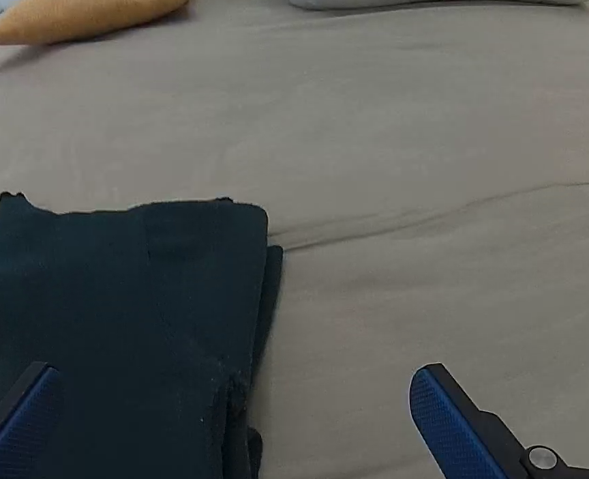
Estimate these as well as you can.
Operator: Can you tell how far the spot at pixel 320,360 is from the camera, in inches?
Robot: It's roughly 9.0 inches from the lens.
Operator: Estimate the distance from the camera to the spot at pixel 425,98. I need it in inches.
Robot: The camera is 16.2 inches from the spot at pixel 425,98.
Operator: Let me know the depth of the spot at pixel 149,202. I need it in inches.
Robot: The camera is 13.1 inches from the spot at pixel 149,202.
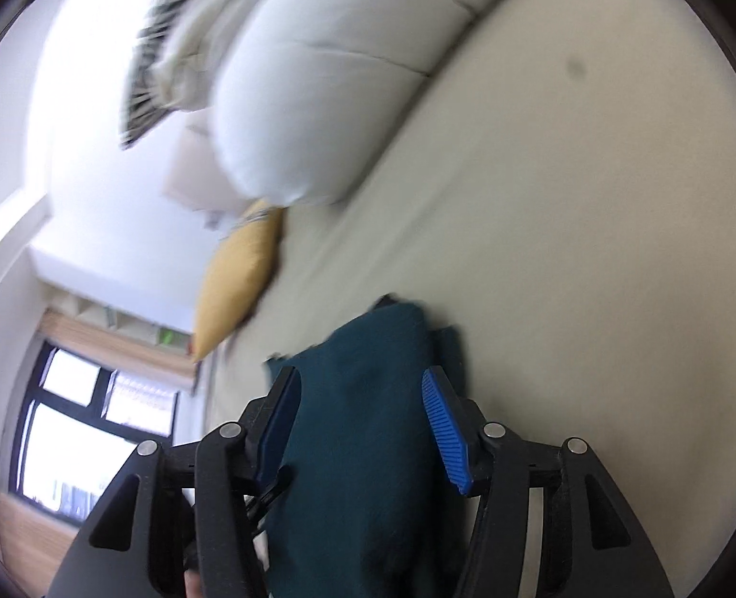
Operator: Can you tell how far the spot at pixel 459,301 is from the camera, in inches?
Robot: It's roughly 5.9 inches from the lens.
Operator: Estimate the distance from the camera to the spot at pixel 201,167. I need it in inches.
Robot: The camera is 66.2 inches from the spot at pixel 201,167.
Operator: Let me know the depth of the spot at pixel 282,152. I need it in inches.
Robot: The camera is 10.2 inches from the spot at pixel 282,152.
